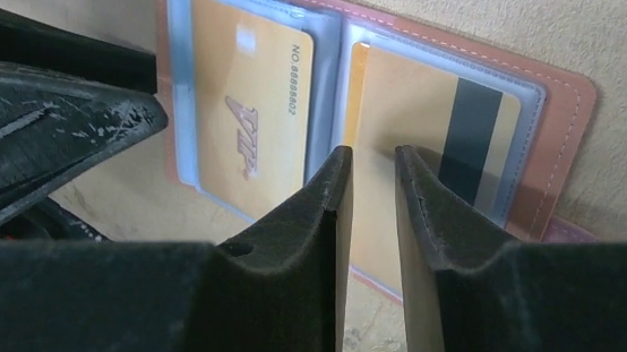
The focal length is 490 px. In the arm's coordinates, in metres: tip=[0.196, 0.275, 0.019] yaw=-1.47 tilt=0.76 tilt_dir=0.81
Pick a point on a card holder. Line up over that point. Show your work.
Card holder: at (298, 74)
Where the gripper would land: (387, 146)
Offset right in the picture ≈ -0.030 m
Offset up in the picture ≈ 0.021 m
Picture right, in the arm's axes = (cos(yaw), sin(yaw)) = (cos(-1.47), sin(-1.47)) = (0.101, -0.995)
Picture up, in the arm's axes = (-sin(yaw), cos(yaw)) = (0.995, 0.101)
Move = offset right · picture right + offset up · picture up = -0.030 · (0.101, -0.995) + 0.021 · (0.995, 0.101) = (0.018, 0.032) m
Target = tip + move = (0.196, 0.275) + (0.018, 0.032) = (0.214, 0.307) m
Distance to move = √(0.018² + 0.032²) = 0.037 m
Already lined up (within 0.02 m)? 0.037 ≥ 0.02, so no
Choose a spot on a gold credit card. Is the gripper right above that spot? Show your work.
Gold credit card: at (251, 52)
Where the gripper would land: (387, 146)
Offset right in the picture ≈ -0.050 m
Offset up in the picture ≈ 0.026 m
Picture right, in the arm's axes = (cos(yaw), sin(yaw)) = (cos(-1.47), sin(-1.47)) = (0.101, -0.995)
Picture up, in the arm's axes = (-sin(yaw), cos(yaw)) = (0.995, 0.101)
Move = offset right · picture right + offset up · picture up = -0.050 · (0.101, -0.995) + 0.026 · (0.995, 0.101) = (0.021, 0.052) m
Target = tip + move = (0.196, 0.275) + (0.021, 0.052) = (0.217, 0.327) m
Distance to move = √(0.021² + 0.052²) = 0.056 m
Lined up (within 0.02 m)? 0.056 ≥ 0.02, so no
